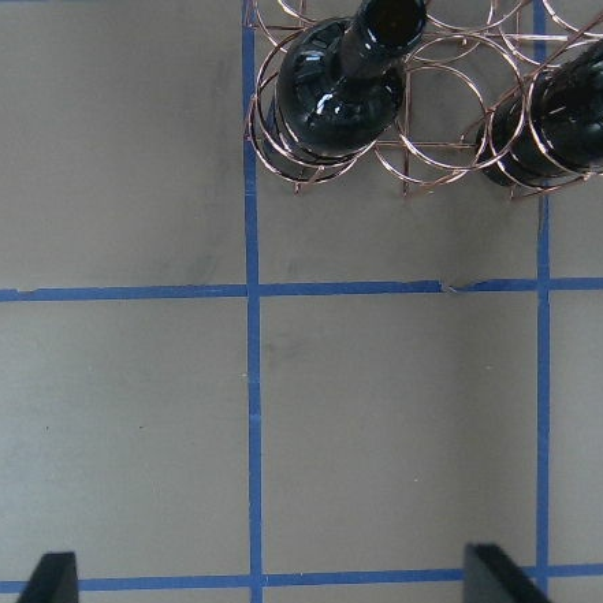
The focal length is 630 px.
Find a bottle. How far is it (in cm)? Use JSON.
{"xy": [339, 95], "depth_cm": 32.7}
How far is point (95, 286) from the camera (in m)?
0.510
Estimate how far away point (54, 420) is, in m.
0.514
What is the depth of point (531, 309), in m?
0.518
